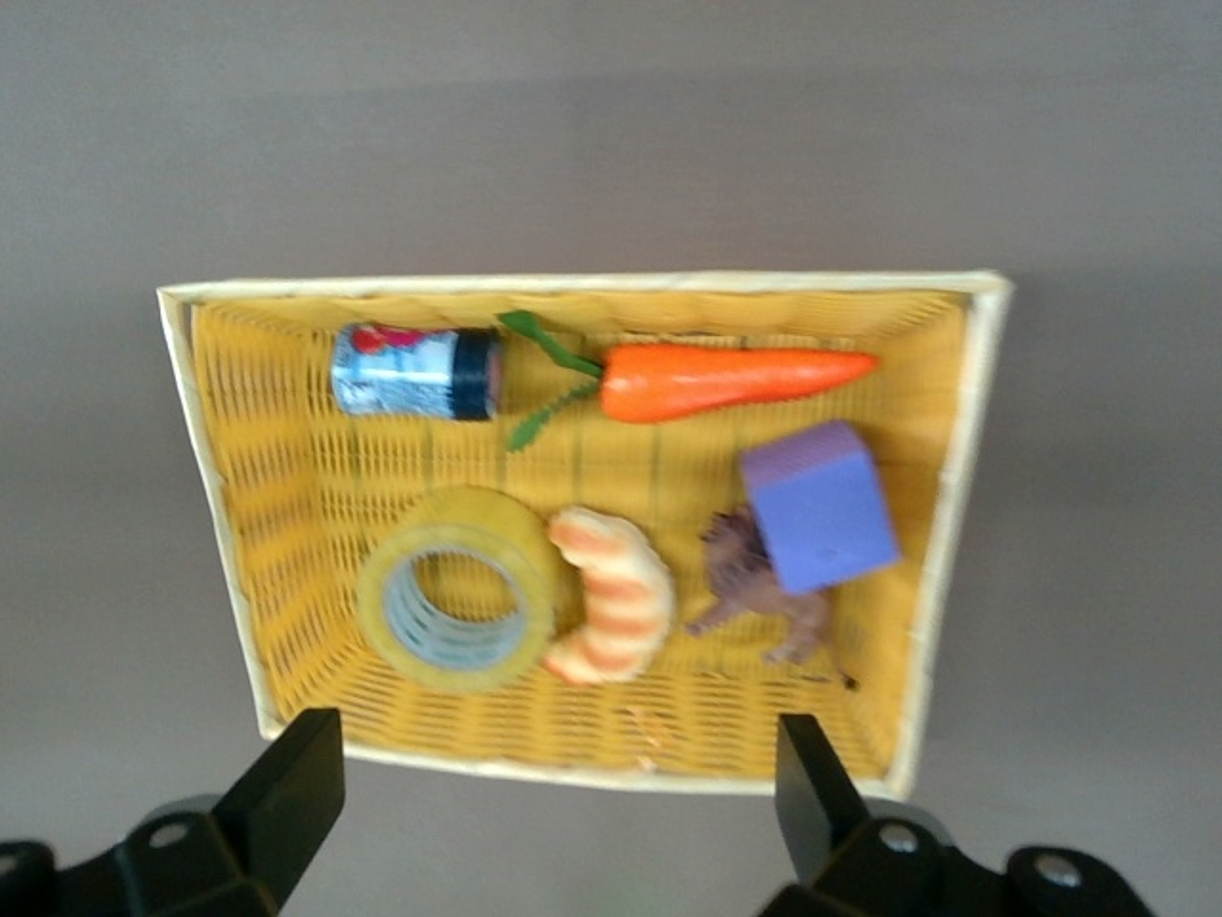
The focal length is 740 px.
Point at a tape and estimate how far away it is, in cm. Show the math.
Position in the image: (455, 654)
Edge pixels: (398, 669), (537, 517)
Size in pixels = √((537 - 398)² + (669 - 517)²) = 206 px
Real size ≈ 12.0 cm
Distance from the camera = focal length · real size / size in pixels = 740 · 12.0 / 206 = 43.1 cm
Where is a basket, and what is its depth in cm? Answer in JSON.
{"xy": [312, 486], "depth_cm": 45.0}
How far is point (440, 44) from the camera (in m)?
0.363
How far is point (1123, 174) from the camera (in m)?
0.357
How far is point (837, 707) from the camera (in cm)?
44.8
